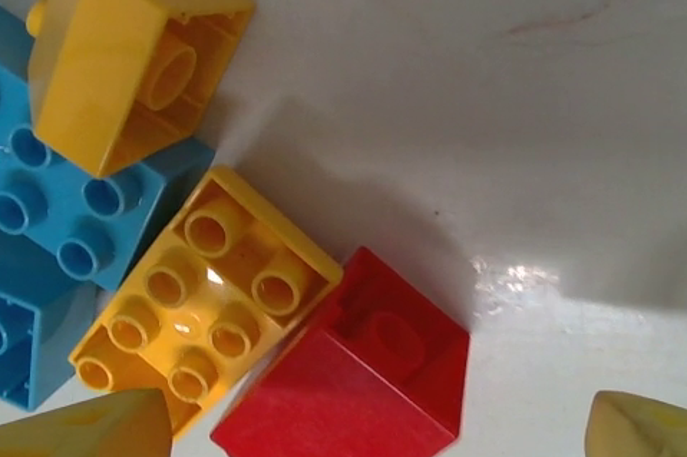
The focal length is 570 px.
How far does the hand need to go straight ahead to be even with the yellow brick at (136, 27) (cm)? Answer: approximately 1.5 cm
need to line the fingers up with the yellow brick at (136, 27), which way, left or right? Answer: left
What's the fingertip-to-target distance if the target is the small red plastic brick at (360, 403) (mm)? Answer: approximately 4 mm
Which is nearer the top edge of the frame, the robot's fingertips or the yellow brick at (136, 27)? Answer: the yellow brick at (136, 27)
